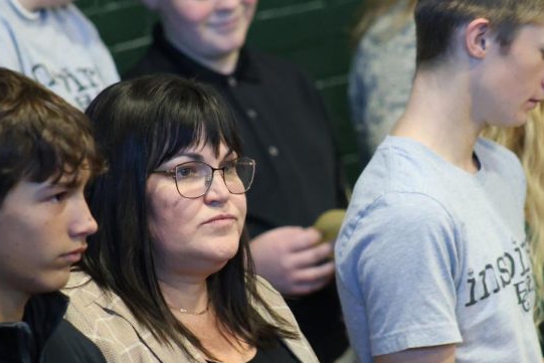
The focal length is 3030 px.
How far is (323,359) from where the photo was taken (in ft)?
24.5

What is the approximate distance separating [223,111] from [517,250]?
0.63 m

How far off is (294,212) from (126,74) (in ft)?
3.34

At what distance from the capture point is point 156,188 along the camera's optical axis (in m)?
5.33

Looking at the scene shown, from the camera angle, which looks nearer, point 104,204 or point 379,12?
point 104,204

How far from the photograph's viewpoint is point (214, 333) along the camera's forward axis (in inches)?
215

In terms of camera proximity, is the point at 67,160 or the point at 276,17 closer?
the point at 67,160

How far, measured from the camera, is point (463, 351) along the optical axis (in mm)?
5505

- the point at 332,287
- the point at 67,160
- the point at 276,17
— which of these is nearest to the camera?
the point at 67,160

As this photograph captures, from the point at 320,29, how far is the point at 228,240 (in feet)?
13.9

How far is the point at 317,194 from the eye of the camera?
7.69m

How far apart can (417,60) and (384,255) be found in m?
0.52

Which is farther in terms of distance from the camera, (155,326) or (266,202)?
(266,202)

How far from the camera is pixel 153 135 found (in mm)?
5330

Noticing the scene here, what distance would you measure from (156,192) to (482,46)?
2.17ft

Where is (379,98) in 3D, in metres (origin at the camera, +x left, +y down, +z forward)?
(-0.28, -0.22, 8.00)

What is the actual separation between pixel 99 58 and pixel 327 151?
2.86 ft

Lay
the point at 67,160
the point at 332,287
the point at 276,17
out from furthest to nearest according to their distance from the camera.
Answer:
the point at 276,17, the point at 332,287, the point at 67,160

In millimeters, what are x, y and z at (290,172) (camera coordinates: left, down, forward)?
(-45, -23, 7595)

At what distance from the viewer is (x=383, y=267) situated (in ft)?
17.4

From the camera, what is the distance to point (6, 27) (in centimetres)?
679

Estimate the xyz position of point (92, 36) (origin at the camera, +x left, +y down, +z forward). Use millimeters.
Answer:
(440, -354, 7425)

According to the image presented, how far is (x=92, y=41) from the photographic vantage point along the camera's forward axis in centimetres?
739
